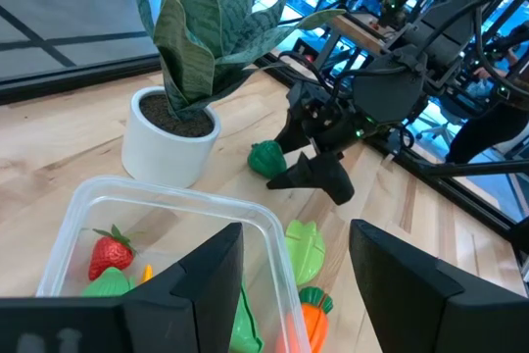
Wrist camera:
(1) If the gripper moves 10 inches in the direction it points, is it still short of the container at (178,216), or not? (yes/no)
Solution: no
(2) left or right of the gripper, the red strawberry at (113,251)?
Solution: left
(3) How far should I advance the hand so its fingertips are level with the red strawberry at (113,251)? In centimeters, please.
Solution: ~11.3 centimeters
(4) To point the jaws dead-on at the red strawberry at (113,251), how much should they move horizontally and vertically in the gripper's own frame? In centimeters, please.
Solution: left 12.8 centimeters, then down 8.0 centimeters
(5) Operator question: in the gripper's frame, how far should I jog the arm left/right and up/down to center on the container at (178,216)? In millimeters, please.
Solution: left 86 millimeters, then down 69 millimeters
